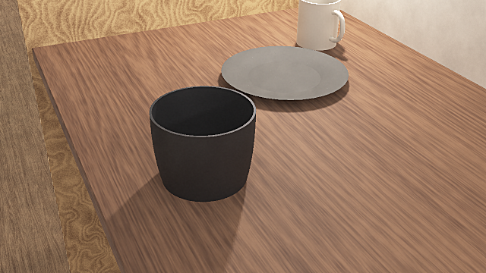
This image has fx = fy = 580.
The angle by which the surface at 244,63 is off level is 15°.
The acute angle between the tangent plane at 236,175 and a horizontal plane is 82°.
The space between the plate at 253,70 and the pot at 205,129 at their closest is 16.4 centimeters.
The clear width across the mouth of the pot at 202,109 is 13.5 centimeters.
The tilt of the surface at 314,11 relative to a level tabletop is 90°.
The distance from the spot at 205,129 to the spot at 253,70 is 29.5 centimeters.
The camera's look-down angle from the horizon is 31°.
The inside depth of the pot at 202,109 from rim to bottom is 10.1 centimeters.
